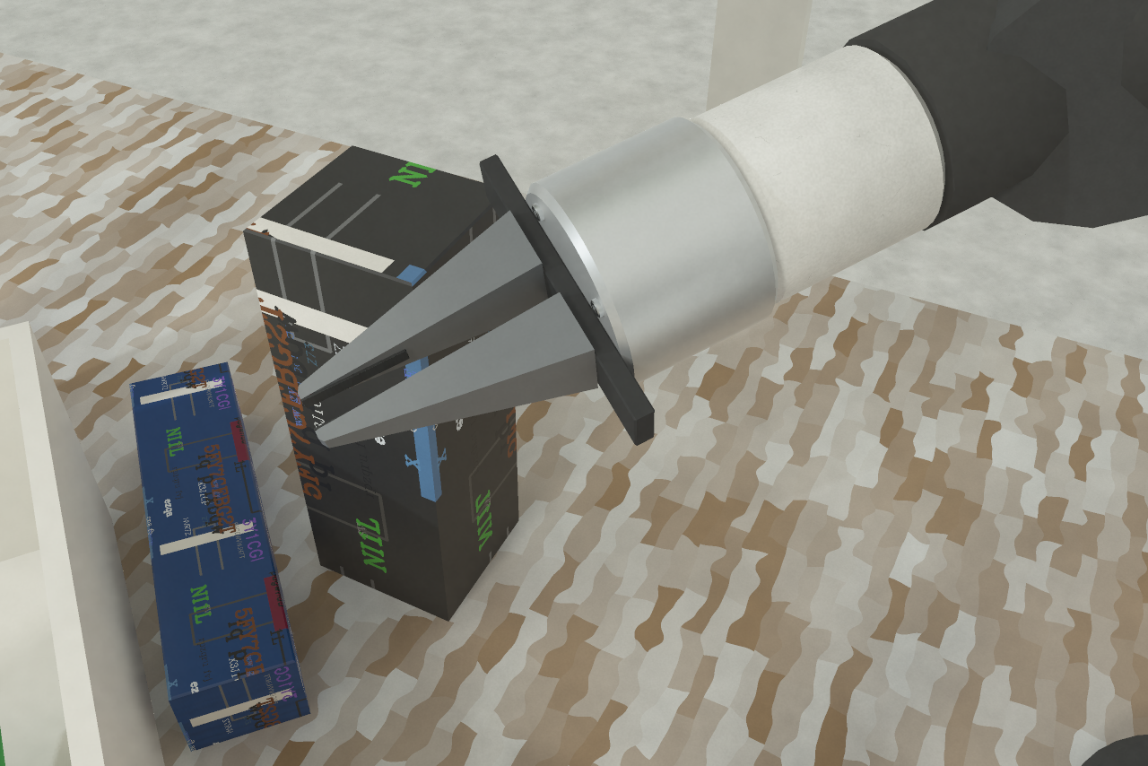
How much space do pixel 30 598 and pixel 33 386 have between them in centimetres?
12.3

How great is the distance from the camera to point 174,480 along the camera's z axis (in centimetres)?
47.4

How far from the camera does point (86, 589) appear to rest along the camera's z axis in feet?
1.17

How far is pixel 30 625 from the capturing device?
459mm

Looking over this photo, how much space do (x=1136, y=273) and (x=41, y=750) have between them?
72.44 inches

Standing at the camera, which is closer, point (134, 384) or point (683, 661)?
point (683, 661)

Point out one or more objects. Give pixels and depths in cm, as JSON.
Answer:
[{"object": "box", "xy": [316, 301], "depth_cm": 37.1}]

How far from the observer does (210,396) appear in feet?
1.69

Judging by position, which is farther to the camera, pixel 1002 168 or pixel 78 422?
pixel 78 422

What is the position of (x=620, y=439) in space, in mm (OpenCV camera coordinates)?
(24, 29, 551)

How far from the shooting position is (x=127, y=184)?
722mm

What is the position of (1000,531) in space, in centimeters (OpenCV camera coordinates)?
(20.2, 7.0, 50.9)

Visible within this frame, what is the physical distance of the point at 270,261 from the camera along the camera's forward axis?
1.210ft

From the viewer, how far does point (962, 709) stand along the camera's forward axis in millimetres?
439

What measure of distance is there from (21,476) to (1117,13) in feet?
1.44

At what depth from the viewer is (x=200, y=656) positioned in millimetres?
408

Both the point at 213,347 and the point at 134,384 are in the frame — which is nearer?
the point at 134,384

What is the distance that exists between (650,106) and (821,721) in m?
1.92
